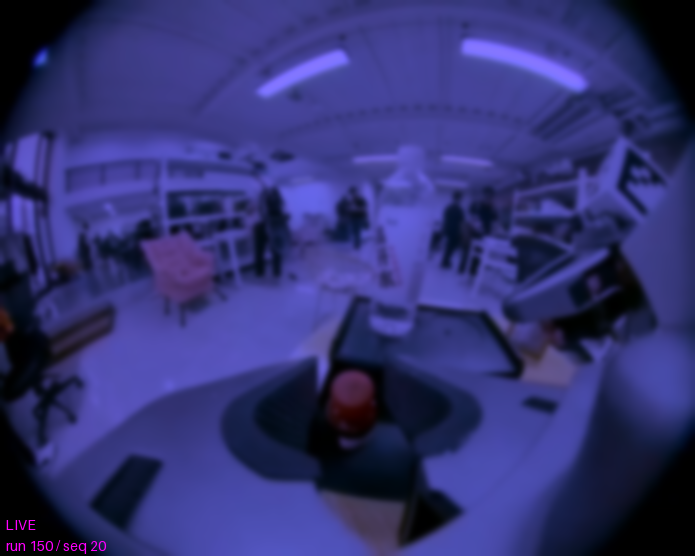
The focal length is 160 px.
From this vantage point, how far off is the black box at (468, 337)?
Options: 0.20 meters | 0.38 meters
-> 0.20 meters
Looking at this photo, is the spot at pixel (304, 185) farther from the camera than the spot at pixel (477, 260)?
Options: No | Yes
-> Yes
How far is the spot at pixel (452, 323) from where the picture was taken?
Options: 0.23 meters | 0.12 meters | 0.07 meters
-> 0.23 meters
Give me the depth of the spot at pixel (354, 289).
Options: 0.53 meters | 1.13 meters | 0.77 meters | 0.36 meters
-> 1.13 meters
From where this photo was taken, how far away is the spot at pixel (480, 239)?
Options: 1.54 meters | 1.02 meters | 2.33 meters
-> 2.33 meters
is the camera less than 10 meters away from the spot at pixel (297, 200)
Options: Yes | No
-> Yes
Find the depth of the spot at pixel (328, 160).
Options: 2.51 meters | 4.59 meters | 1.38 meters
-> 4.59 meters
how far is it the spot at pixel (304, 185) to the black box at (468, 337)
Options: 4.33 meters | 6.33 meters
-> 6.33 meters
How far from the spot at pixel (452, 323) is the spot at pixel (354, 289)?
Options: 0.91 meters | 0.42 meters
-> 0.91 meters
